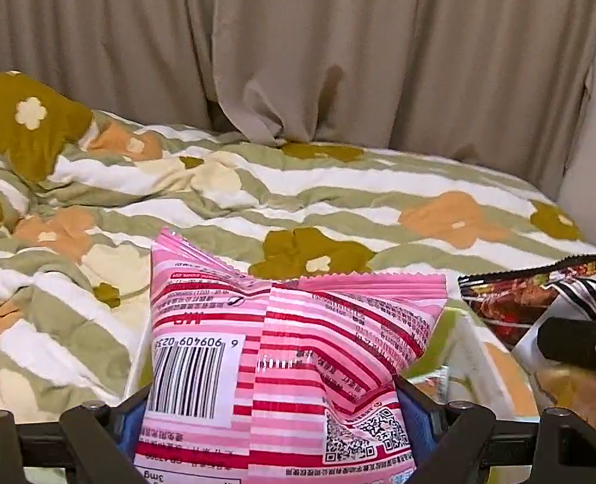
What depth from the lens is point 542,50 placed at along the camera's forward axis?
46.85 inches

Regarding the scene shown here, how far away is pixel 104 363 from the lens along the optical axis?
1.842 ft

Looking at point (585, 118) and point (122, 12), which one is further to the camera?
point (585, 118)

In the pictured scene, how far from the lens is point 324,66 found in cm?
117.9

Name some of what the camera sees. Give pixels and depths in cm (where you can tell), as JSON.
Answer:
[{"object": "green-striped flowered quilt", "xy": [286, 203], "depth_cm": 102.3}, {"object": "pink striped snack bag", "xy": [286, 365]}]

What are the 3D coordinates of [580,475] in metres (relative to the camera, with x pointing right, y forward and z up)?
(0.052, 0.059, -0.040)

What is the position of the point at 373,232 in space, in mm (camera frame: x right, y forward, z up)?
(164, 950, 22)

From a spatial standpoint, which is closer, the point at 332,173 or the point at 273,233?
the point at 273,233

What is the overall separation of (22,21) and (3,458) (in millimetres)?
1453

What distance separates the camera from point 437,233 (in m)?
0.981

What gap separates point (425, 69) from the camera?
1291 millimetres

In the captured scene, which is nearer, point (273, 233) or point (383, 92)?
point (273, 233)

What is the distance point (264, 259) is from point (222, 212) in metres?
0.167

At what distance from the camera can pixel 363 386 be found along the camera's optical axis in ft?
0.386

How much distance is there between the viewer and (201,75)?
124.5 centimetres

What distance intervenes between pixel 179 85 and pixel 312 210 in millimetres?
626

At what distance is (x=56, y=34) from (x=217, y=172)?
2.442 feet

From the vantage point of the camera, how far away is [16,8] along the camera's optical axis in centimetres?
101.7
